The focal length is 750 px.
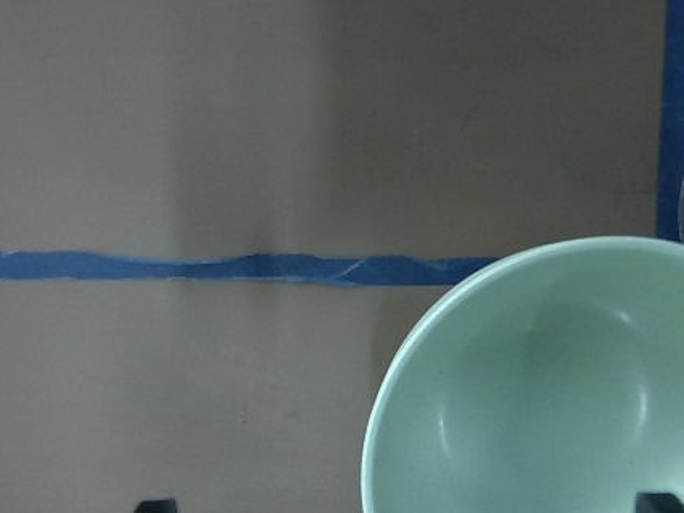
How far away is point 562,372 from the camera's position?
0.25 metres

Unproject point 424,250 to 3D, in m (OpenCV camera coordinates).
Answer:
(0.028, -0.002, 0.250)

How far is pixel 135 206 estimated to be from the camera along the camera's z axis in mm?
245

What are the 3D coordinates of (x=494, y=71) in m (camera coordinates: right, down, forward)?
(0.050, -0.060, 0.241)

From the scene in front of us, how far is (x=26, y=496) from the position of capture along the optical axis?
259 mm

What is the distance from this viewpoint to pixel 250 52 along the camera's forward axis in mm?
238

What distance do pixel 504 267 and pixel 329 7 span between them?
0.10 m

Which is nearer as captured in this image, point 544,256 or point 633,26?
point 544,256

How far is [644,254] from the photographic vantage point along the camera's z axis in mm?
202

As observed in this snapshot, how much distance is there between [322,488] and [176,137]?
0.428 feet

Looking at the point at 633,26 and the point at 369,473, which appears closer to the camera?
the point at 369,473

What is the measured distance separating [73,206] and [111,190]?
14mm

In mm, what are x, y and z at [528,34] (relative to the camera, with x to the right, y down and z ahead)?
(60, -72, 240)

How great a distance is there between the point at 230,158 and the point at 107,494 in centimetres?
12.5

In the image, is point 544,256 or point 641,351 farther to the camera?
point 641,351

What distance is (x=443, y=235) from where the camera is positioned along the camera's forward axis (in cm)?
25.0

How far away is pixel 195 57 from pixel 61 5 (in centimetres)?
4.4

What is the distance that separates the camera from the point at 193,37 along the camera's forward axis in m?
0.24

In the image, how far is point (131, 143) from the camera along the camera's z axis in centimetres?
24.2

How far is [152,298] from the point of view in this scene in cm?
25.0

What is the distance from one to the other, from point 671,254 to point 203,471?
167mm
